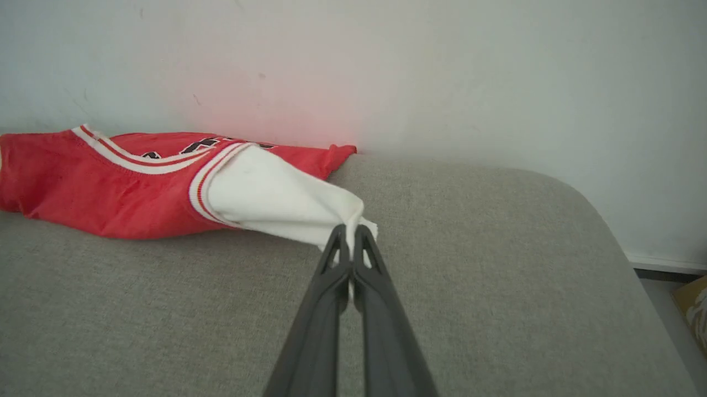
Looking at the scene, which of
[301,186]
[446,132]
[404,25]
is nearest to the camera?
[301,186]

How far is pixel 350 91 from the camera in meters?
0.40

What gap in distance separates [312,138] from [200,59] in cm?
19.8

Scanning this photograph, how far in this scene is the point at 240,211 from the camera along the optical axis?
146 millimetres

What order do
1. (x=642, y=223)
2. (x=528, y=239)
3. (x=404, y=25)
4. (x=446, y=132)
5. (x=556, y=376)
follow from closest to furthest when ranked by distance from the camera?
1. (x=556, y=376)
2. (x=528, y=239)
3. (x=404, y=25)
4. (x=446, y=132)
5. (x=642, y=223)

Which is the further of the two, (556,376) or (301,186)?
(556,376)

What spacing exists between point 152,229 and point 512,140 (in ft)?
1.58

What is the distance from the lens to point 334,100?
409 millimetres

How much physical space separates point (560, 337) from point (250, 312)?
237mm

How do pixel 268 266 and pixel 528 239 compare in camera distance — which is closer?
pixel 268 266

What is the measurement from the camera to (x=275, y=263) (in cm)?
23.1

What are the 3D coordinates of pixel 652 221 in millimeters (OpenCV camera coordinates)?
(611, 45, 517)

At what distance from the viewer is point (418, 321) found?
204mm

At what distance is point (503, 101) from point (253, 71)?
0.36 meters

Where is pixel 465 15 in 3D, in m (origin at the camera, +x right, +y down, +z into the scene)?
(0.135, -0.214, 0.308)

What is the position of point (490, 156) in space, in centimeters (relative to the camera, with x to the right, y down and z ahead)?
(23.5, -7.1, 45.1)

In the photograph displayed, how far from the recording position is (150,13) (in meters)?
0.34

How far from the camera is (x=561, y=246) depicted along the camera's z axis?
0.874ft

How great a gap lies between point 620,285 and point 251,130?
52.1cm

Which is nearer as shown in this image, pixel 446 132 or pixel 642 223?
pixel 446 132

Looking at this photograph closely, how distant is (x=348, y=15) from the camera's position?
1.061ft

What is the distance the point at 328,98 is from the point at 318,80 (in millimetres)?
31

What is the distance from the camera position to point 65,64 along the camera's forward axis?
0.41 m
